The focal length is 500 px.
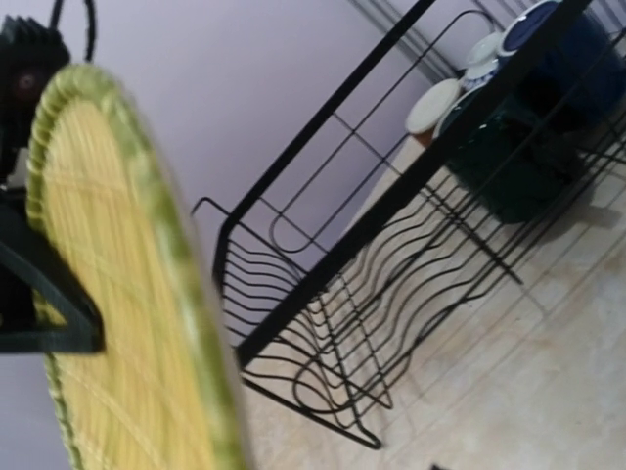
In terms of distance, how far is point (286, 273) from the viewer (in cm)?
72.2

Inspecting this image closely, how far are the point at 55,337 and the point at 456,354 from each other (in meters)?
0.301

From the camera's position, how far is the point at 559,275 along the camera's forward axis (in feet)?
1.130

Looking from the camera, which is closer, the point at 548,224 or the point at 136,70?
the point at 548,224

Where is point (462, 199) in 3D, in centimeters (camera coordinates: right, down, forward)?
(15.6, -3.7, 49.3)

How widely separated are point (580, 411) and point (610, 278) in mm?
95

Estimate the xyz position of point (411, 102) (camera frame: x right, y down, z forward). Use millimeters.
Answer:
(166, -214, 780)

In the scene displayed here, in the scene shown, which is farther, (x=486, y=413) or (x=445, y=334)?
(x=445, y=334)

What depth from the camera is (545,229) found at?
37.9cm

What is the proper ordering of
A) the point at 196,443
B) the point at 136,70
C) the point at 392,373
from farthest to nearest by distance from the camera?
the point at 136,70 > the point at 392,373 > the point at 196,443

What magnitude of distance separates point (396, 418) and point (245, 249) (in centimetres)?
37.7

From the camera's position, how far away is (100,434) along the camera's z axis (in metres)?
0.182

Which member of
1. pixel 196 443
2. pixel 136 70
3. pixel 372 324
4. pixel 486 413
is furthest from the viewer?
pixel 136 70

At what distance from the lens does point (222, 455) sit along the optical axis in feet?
0.228

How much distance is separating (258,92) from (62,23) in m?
0.285

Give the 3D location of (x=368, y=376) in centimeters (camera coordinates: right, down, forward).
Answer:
(5.6, 13.1, 45.5)

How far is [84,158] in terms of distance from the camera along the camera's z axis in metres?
0.141

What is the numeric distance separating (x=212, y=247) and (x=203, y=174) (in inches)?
3.98

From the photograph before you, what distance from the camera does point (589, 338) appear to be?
29.2 cm

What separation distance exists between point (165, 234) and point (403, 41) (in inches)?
29.55

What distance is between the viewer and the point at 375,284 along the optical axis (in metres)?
0.549

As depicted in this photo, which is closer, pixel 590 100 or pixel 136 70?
pixel 590 100

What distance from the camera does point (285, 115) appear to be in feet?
2.333
